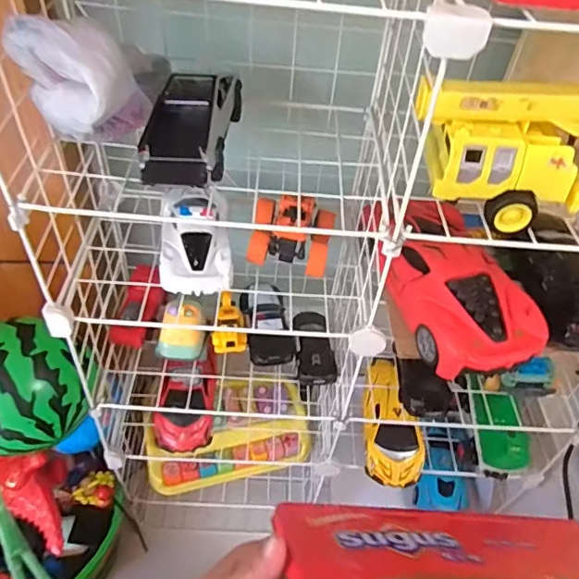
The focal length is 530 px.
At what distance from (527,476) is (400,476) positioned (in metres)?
0.194

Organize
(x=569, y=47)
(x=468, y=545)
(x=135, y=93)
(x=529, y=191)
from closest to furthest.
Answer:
(x=468, y=545) → (x=529, y=191) → (x=135, y=93) → (x=569, y=47)

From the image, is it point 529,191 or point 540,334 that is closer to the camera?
point 529,191

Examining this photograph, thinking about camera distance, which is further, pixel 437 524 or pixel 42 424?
pixel 42 424

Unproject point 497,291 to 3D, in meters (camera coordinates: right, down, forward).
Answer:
(0.199, 0.002, 0.508)

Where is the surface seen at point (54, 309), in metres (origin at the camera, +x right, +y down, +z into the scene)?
(-0.225, 0.019, 0.506)

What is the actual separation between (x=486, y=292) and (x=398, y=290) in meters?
0.085

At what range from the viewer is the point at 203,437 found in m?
0.748

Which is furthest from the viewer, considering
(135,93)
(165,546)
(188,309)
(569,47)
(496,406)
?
(165,546)

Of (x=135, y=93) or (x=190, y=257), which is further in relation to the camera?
(x=190, y=257)

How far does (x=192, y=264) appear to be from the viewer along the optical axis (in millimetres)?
538

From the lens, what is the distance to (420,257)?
0.537m

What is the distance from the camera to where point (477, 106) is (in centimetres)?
39.8

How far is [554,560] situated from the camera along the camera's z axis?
0.379m

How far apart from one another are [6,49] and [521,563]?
521 millimetres

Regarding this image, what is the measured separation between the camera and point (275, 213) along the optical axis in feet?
1.946

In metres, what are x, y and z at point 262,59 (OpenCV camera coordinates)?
(-0.027, -0.231, 0.532)

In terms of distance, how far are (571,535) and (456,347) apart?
180 mm

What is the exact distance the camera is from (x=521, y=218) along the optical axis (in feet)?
1.438

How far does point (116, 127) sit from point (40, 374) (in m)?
0.285

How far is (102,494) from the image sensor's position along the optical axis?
786 millimetres

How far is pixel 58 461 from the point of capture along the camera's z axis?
80.0 centimetres

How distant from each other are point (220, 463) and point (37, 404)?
1.112 ft
